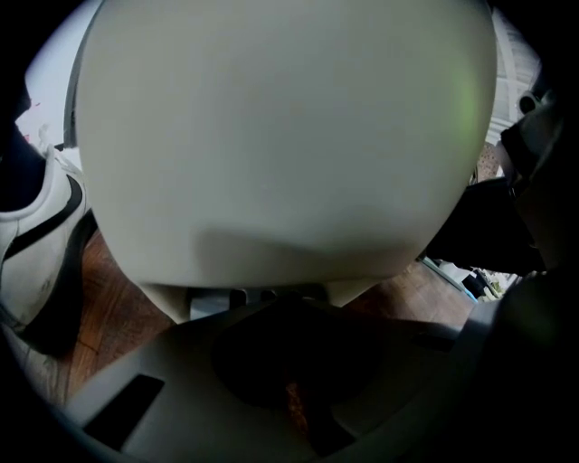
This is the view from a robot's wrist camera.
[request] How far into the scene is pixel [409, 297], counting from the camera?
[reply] 23.2 centimetres
